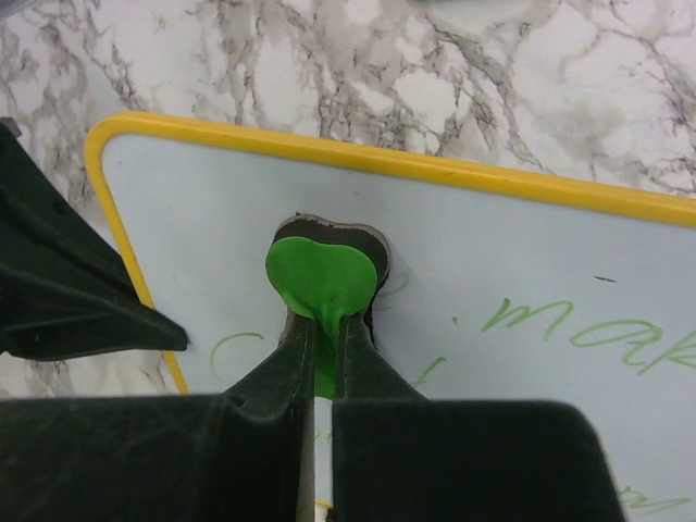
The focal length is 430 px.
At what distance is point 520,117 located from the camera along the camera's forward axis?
0.334 meters

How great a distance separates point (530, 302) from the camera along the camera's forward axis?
0.467 ft

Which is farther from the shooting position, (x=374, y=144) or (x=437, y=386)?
(x=374, y=144)

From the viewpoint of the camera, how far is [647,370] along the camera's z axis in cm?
15.1

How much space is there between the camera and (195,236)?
0.160 m

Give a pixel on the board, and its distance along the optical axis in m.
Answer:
[522, 261], 0.133 m

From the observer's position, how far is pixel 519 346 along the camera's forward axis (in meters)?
0.155

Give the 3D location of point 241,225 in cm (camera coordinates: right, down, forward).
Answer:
(-3.9, -1.3, 15.1)

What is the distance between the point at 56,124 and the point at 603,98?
469 mm

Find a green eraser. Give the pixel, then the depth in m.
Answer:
(322, 275), 0.127 m

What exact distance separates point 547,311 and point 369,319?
0.199ft

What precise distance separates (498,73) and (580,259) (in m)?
0.263

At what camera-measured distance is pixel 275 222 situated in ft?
0.479

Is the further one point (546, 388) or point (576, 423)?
point (546, 388)

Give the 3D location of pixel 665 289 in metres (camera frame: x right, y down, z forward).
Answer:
(0.096, 0.008, 0.130)

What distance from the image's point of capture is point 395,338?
0.168 m

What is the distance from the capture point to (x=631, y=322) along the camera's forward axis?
0.139m

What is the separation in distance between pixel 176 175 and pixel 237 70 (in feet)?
0.874

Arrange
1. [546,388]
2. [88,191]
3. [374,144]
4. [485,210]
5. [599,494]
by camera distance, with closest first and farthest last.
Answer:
1. [599,494]
2. [485,210]
3. [546,388]
4. [374,144]
5. [88,191]
